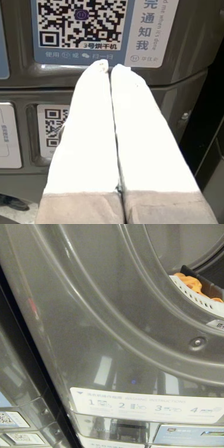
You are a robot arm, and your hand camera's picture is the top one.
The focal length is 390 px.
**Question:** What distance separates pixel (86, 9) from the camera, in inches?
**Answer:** Looks like 10.3 inches.

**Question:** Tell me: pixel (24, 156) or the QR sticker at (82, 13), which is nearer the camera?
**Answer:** The QR sticker at (82, 13), by the look of it.

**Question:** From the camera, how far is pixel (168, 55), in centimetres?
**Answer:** Somewhere near 30.2 centimetres.

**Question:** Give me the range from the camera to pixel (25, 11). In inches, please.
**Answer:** 10.0 inches, roughly.

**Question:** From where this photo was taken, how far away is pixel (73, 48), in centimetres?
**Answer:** The depth is 28.7 centimetres.

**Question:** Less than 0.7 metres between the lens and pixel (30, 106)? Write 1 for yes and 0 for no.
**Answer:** 1

